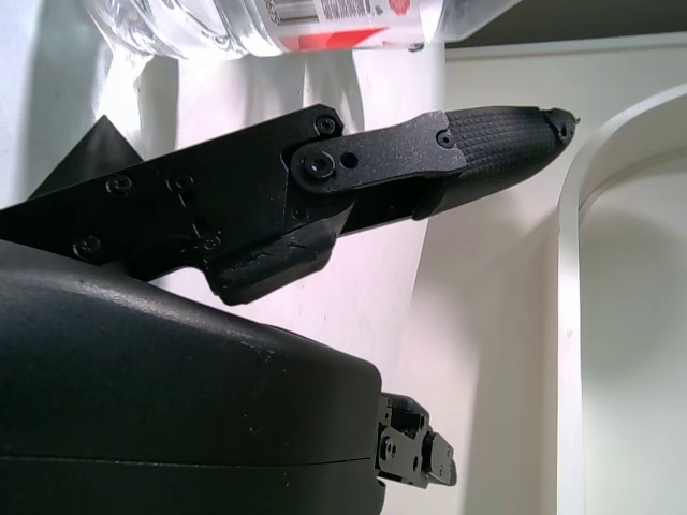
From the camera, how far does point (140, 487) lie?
5.2cm

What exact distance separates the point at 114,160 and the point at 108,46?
0.036 m

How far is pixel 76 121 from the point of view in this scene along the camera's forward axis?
0.126 meters

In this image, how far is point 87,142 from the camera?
0.130 meters

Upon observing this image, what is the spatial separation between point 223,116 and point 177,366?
15.6 centimetres

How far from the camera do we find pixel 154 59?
15.0cm

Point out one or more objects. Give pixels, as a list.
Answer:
- bottle (278, 25)

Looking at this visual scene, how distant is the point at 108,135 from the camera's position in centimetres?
13.6

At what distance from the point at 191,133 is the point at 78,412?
0.472 feet

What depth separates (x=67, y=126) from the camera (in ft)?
0.406

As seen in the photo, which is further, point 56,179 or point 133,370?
point 56,179

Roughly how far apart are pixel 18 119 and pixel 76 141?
16 millimetres

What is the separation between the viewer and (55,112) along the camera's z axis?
0.396 feet

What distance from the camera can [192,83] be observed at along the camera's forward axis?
0.168 meters

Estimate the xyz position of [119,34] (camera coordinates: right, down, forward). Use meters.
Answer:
(-0.074, -0.071, 0.133)

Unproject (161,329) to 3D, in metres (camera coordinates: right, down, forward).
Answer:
(-0.025, 0.009, 0.054)

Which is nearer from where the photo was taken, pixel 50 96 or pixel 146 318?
pixel 146 318
